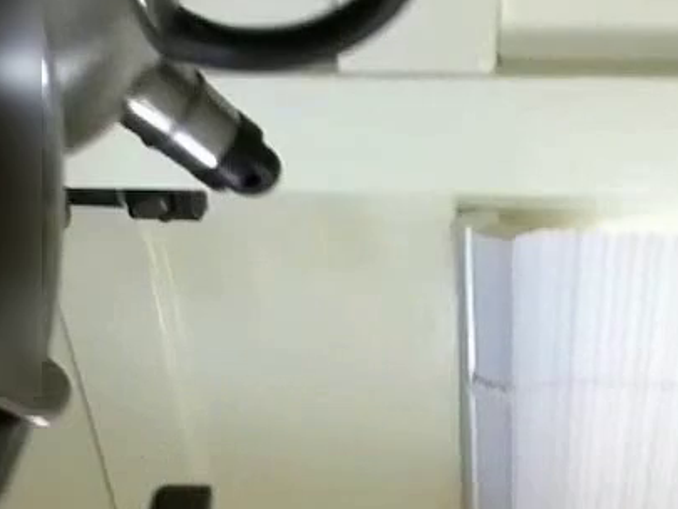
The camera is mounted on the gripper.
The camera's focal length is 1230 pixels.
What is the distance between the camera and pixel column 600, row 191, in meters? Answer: 0.901 m
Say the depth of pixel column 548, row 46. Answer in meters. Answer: 0.862 m
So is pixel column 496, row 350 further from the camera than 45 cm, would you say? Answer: Yes
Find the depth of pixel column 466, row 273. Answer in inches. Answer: 37.7 in
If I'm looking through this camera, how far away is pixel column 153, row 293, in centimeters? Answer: 104.3 cm
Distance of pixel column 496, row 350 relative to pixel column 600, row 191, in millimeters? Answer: 163 mm
